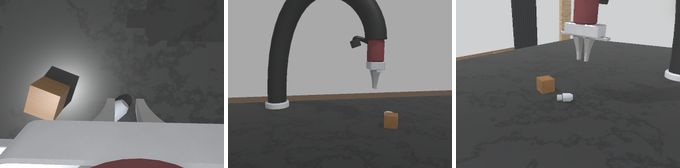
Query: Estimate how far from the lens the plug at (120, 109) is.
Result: approximately 9 inches
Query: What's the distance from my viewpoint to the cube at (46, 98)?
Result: approximately 8 inches
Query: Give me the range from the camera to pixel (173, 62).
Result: approximately 9 inches
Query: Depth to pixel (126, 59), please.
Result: approximately 9 inches
